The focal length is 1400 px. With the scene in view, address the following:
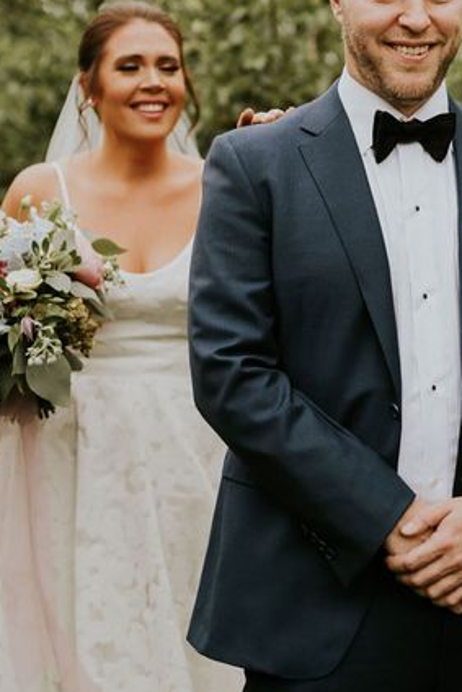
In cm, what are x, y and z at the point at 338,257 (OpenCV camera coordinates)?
(19, -16, 246)

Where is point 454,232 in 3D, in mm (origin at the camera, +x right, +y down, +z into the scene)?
(405, -205, 2532)

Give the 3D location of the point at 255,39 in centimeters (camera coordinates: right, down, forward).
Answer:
(10, -123, 561)

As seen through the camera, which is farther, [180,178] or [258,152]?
[180,178]

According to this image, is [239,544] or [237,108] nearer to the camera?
[239,544]

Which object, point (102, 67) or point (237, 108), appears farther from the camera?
point (237, 108)

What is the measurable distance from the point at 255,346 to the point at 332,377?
15cm

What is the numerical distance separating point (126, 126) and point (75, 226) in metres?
0.39

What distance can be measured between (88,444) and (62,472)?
4.9 inches

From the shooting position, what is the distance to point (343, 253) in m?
2.46

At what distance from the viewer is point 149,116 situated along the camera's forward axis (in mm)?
4089

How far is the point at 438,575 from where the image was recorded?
2.39m

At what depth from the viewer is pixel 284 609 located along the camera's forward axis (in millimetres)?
2513

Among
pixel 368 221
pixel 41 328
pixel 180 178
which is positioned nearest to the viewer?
pixel 368 221

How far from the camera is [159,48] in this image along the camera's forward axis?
13.5 feet

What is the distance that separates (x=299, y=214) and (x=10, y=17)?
7894 millimetres

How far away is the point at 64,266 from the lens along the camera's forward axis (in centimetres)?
364

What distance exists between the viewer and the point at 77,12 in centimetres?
760

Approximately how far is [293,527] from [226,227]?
0.55m

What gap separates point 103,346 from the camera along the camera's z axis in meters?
4.05

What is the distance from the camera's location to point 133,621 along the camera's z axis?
155 inches

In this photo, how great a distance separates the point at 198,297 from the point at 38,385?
1124mm

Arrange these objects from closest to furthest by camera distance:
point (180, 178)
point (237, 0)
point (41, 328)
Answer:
1. point (41, 328)
2. point (180, 178)
3. point (237, 0)
